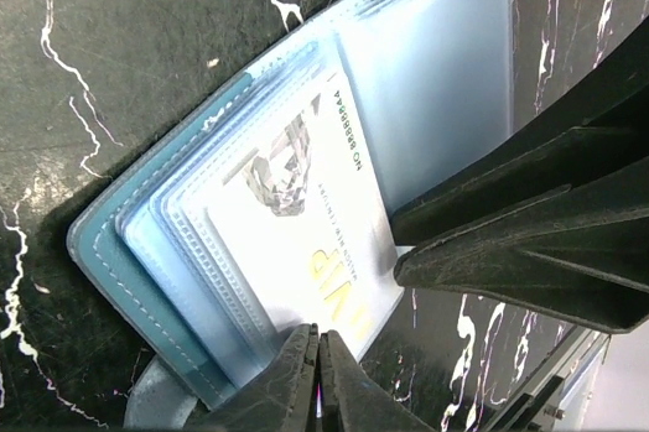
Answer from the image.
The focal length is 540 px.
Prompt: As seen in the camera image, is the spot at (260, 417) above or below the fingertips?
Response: Below.

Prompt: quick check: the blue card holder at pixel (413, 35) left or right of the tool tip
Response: Right.

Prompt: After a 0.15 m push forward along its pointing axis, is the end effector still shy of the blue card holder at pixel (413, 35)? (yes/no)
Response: No.

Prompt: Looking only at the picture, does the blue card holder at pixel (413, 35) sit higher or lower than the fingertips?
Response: Higher.

